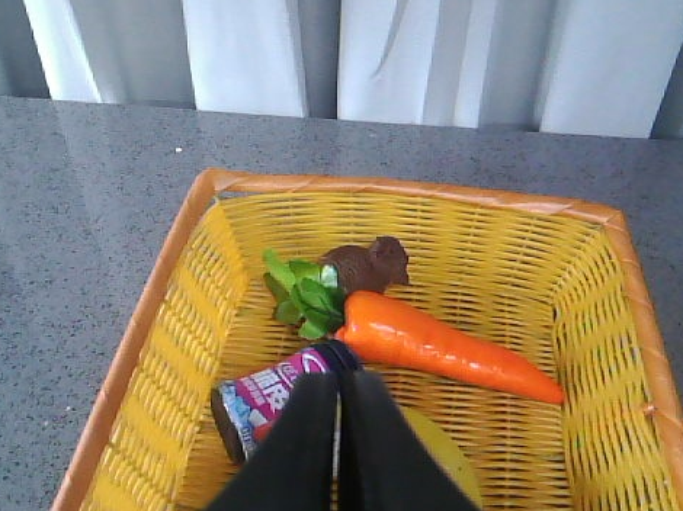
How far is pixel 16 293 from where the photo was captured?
496mm

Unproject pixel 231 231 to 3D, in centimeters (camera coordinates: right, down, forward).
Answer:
(-7.2, -1.6, 46.5)

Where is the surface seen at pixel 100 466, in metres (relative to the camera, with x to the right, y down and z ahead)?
(-0.112, 0.099, 0.336)

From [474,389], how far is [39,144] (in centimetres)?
42.1

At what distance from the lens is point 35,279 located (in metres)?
0.51

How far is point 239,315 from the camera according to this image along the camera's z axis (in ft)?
1.53

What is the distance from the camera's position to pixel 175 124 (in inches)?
25.21

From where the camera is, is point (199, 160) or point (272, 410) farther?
point (199, 160)

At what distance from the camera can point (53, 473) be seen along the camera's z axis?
1.322 feet

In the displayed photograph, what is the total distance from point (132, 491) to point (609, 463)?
0.25 meters

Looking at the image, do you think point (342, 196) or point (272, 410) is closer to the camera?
point (272, 410)

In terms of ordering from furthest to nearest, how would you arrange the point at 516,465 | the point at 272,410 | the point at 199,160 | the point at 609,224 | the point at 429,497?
the point at 199,160 > the point at 609,224 > the point at 516,465 > the point at 272,410 > the point at 429,497

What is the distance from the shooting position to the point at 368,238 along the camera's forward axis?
49.2 centimetres

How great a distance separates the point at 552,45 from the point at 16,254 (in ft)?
1.48

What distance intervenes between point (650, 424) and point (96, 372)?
1.057 ft

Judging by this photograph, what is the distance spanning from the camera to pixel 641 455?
370 mm

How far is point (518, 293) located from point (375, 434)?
417mm

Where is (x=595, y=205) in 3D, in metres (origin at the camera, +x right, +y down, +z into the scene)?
(0.166, -0.033, 0.473)

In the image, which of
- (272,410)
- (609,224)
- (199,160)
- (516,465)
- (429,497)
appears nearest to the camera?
(429,497)

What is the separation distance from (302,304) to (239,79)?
10.88 inches

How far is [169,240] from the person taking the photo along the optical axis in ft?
1.38

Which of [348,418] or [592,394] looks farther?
[592,394]

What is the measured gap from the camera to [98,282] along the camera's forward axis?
504 millimetres
